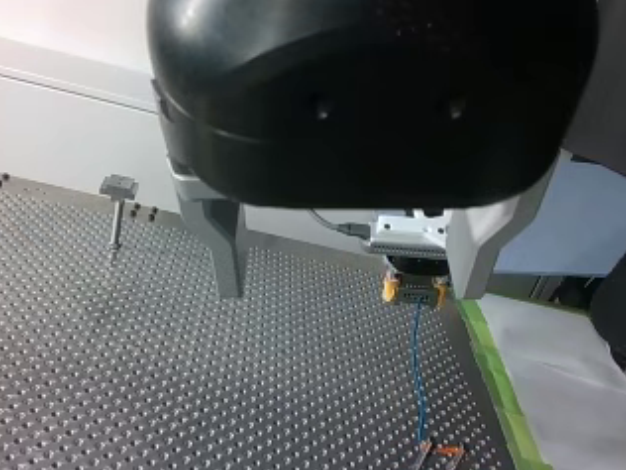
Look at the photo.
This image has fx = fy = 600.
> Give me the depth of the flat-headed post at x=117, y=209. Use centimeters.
Estimated at 85.0 cm.
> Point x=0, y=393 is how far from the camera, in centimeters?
58.2 cm or so.
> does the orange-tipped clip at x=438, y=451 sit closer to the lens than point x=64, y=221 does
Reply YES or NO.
YES
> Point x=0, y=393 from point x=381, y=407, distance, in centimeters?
Roughly 41.4 cm in a straight line.
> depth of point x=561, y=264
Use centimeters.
109.9 cm.
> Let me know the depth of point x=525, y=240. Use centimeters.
The depth is 115.7 cm.
